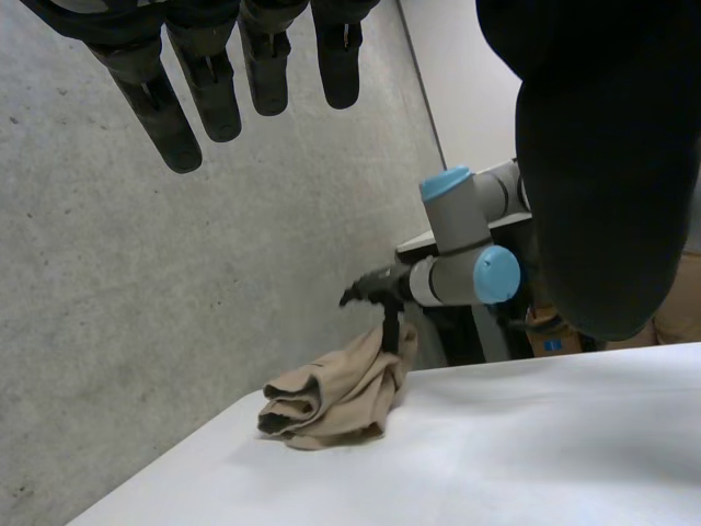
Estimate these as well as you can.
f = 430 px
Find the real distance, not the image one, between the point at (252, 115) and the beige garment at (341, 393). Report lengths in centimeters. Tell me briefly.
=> The Euclidean distance from the point at (252, 115) to the beige garment at (341, 393) measures 85.3 cm.
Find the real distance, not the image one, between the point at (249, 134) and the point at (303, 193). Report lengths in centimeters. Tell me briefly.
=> The Euclidean distance from the point at (249, 134) to the point at (303, 193) measures 24.6 cm.
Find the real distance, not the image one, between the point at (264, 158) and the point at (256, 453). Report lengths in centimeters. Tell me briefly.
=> The Euclidean distance from the point at (264, 158) to the point at (256, 453) measures 80.0 cm.
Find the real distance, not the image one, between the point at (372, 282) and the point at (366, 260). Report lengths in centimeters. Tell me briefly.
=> The Euclidean distance from the point at (372, 282) to the point at (366, 260) measures 90.0 cm.
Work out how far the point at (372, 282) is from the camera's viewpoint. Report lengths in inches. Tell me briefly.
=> The point at (372, 282) has a depth from the camera of 26.1 in.
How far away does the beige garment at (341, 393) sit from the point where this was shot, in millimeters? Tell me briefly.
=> Measured from the camera, the beige garment at (341, 393) is 617 mm away.
